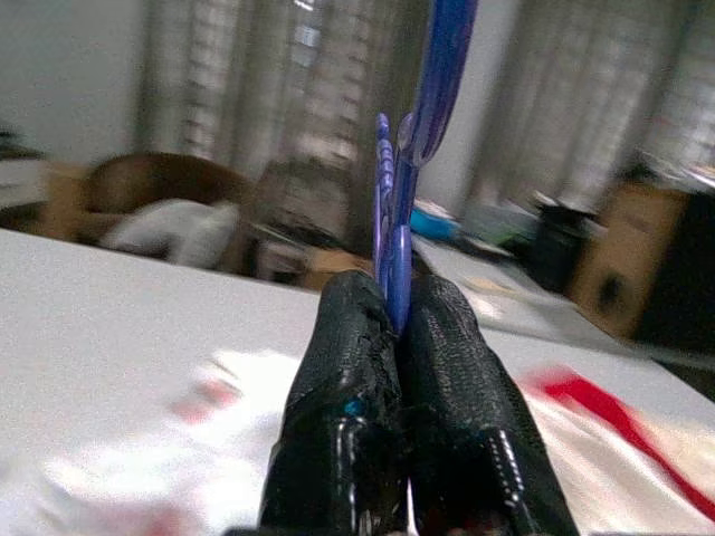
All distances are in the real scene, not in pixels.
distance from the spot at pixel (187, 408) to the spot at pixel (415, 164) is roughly 0.433 m
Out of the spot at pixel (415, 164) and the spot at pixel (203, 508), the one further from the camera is the spot at pixel (203, 508).
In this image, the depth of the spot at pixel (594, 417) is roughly 0.375 m.
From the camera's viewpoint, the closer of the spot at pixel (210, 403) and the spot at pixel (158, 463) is the spot at pixel (158, 463).
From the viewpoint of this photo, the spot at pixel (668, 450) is 0.434 m away.
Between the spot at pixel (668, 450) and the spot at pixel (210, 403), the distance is 0.447 m.
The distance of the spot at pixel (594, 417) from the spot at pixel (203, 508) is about 0.308 m.
